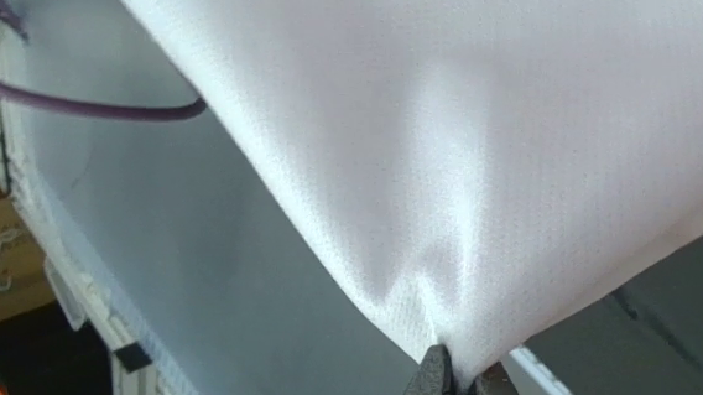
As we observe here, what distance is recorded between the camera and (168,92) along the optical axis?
574mm

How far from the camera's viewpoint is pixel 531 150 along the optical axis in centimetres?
14.1

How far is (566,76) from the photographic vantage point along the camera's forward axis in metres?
0.146

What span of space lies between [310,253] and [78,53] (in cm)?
31.9

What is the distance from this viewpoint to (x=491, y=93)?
0.150m

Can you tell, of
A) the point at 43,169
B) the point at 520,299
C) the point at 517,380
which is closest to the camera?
the point at 520,299

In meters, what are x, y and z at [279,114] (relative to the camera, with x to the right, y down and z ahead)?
(-0.013, -0.016, 0.162)

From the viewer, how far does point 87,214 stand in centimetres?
81.7

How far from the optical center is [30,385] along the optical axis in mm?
3483

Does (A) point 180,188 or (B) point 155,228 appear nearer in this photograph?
(A) point 180,188

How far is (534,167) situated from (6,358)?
3702 mm

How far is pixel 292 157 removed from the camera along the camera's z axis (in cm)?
15.9

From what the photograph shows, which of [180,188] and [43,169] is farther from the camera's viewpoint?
[43,169]

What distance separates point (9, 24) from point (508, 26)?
73.4cm

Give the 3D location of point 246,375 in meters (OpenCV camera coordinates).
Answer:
(-0.078, 0.138, 0.625)

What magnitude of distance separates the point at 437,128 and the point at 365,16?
3.0cm

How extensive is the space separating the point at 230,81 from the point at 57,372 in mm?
3649

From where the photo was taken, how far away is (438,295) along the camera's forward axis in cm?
13.7

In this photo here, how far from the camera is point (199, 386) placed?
2.348ft

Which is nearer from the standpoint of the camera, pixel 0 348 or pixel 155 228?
pixel 155 228

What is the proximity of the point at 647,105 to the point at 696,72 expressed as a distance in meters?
0.011

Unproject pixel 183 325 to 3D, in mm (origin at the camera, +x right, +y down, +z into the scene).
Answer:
(-140, 110, 703)

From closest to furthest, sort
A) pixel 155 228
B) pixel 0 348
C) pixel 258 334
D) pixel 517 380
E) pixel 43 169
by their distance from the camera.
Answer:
1. pixel 517 380
2. pixel 258 334
3. pixel 155 228
4. pixel 43 169
5. pixel 0 348
